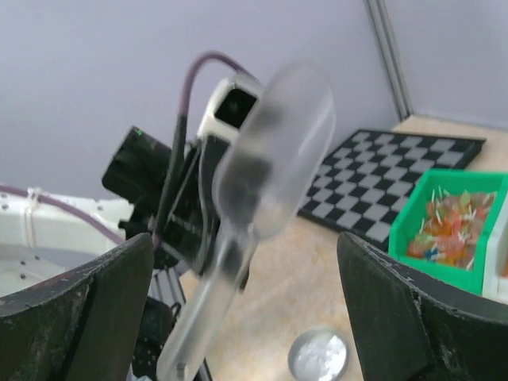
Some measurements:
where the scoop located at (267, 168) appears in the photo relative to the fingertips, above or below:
above
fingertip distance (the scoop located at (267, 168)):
6 centimetres
